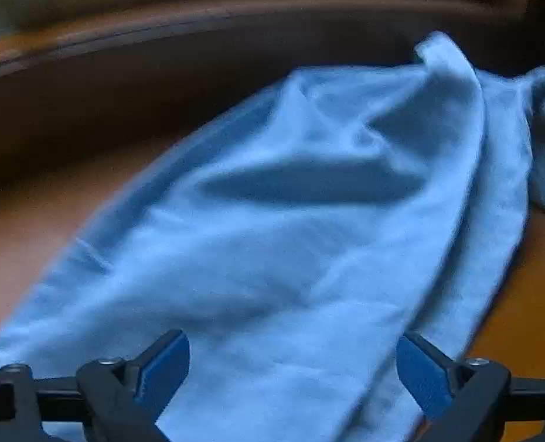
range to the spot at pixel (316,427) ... 16.1 cm
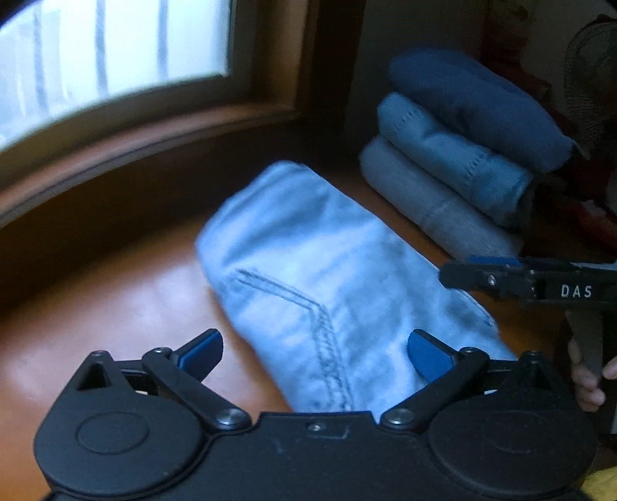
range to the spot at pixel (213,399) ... 6.3 cm
